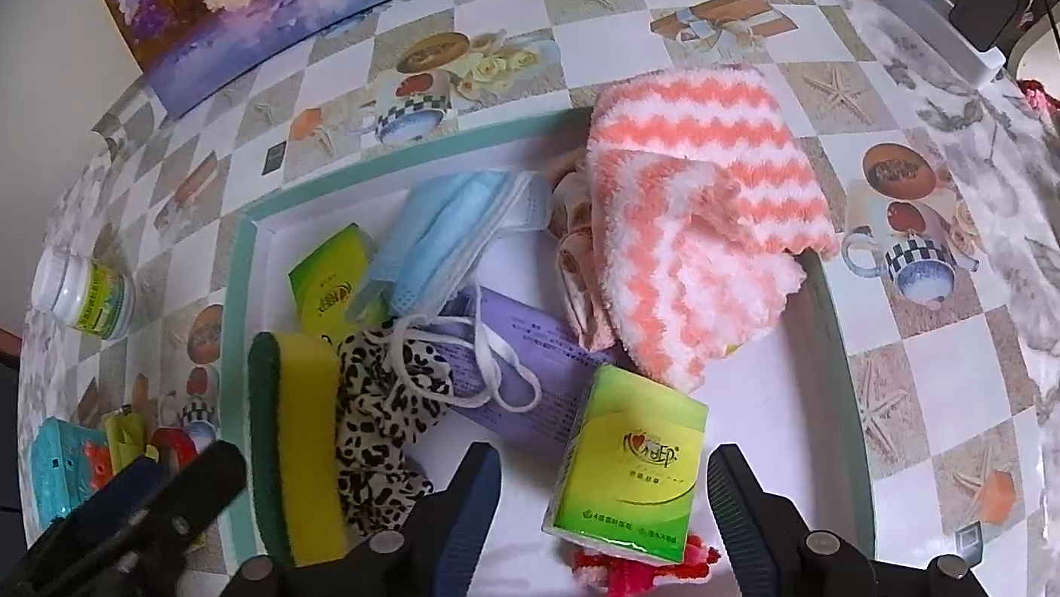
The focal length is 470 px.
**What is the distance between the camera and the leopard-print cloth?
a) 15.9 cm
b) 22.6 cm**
a

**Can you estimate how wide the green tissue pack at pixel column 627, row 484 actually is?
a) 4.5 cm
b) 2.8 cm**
a

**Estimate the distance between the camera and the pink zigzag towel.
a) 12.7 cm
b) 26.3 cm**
a

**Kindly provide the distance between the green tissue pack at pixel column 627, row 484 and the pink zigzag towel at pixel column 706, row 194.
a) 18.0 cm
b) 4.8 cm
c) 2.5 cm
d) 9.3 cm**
d

